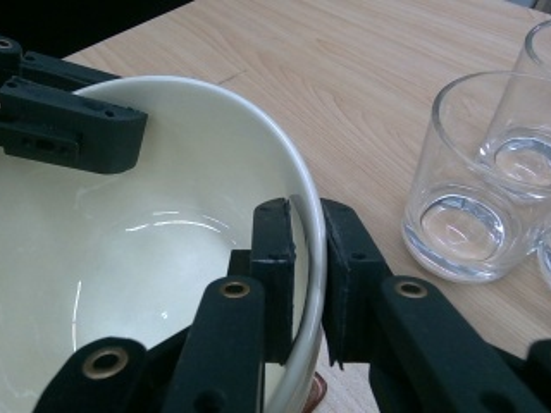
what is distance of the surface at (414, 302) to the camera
2.5 in
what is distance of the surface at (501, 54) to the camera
12.9 in
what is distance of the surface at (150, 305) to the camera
6.0 in
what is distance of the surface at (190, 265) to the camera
6.1 in
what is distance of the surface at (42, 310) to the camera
5.1 in
